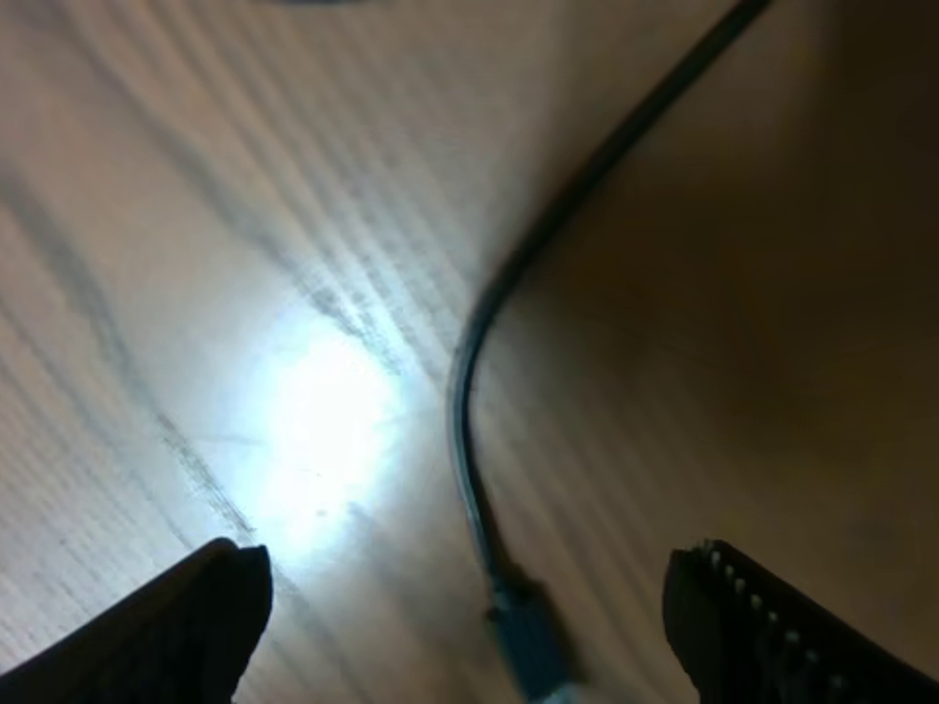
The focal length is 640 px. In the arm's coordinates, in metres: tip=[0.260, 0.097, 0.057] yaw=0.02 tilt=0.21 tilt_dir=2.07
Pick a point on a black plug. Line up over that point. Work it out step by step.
Black plug: at (525, 622)
Where the gripper would land: (492, 415)
Offset right in the image ≈ 0.010 m
Offset up in the image ≈ -0.059 m
Image right, in the arm's axes = (cos(yaw), sin(yaw)) = (cos(0.02), sin(0.02)) = (1.000, 0.020)
Image up, in the arm's axes = (-sin(yaw), cos(yaw)) = (-0.020, 1.000)
Move = offset right * image right + offset up * image up = 0.010 * (1.000, 0.020) + (-0.059) * (-0.020, 1.000) = (0.011, -0.059) m
Target = tip + move = (0.260, 0.097) + (0.011, -0.059) = (0.271, 0.038) m
Distance to move = sqrt(0.011^2 + (-0.059)^2) = 0.060 m
Lined up to begin with (within 0.02 m)? 0.060 >= 0.02, so no
